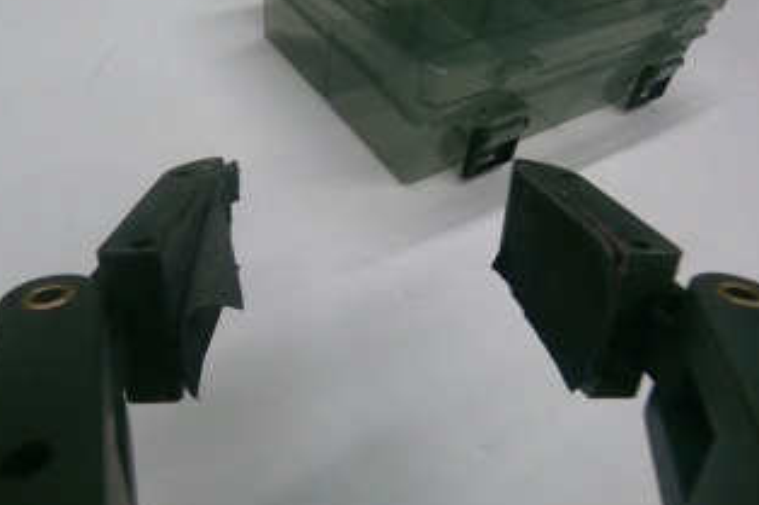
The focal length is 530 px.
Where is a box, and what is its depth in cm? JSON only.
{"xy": [436, 88], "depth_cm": 18.0}
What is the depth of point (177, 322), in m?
0.08
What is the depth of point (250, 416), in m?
0.15
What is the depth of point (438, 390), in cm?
16.4
